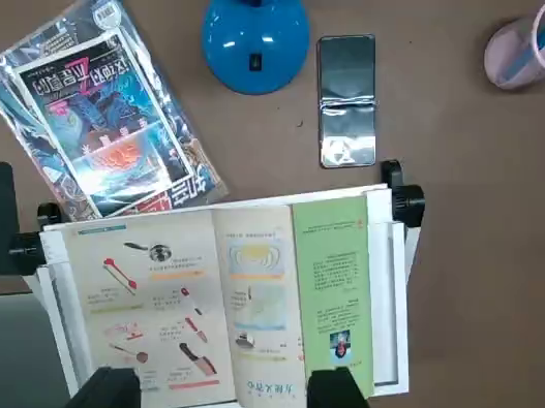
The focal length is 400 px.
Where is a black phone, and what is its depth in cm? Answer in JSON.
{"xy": [347, 98], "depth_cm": 53.0}
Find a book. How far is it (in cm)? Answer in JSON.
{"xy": [226, 300], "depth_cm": 45.4}
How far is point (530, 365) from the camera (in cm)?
62.5
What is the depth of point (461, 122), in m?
0.543
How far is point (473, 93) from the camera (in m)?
0.534
